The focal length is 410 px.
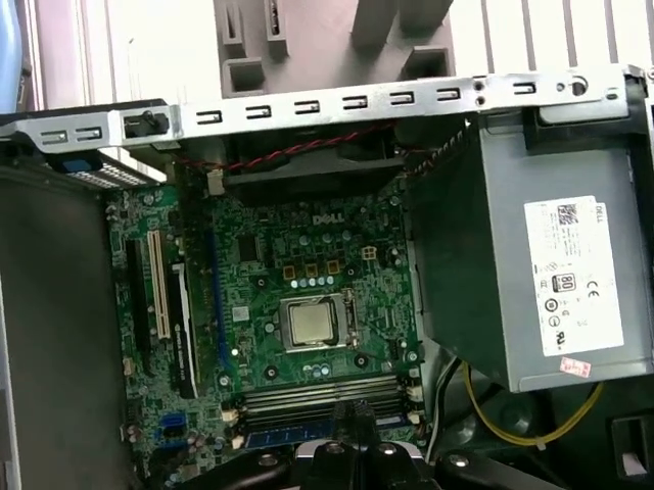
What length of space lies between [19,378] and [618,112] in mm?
313

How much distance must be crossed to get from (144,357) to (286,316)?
119mm

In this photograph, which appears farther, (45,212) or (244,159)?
(45,212)

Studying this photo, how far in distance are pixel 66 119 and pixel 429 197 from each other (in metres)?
0.22

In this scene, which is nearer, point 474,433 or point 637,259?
point 637,259

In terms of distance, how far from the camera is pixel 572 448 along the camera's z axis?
296 millimetres

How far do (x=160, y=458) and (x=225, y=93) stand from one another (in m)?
0.30

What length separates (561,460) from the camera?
31.0cm

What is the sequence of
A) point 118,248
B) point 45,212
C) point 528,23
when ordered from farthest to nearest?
point 528,23 → point 118,248 → point 45,212

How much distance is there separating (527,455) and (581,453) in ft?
0.21

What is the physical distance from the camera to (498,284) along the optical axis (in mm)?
203

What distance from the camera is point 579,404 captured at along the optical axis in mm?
297

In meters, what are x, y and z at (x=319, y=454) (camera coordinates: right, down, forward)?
(-0.002, 0.053, 0.104)

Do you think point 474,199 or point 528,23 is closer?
point 474,199

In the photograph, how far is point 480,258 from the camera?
22.0 cm

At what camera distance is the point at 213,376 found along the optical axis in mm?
332

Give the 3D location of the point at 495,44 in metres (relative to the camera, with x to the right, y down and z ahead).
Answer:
(0.154, -0.189, 0.368)

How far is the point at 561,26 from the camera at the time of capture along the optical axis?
371mm

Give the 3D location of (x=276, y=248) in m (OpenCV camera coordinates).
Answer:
(-0.043, -0.001, 0.339)

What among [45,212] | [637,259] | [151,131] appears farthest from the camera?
[45,212]

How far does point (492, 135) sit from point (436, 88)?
0.04 m

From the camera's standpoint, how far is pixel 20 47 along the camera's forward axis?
31.5cm

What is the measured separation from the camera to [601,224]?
205 mm
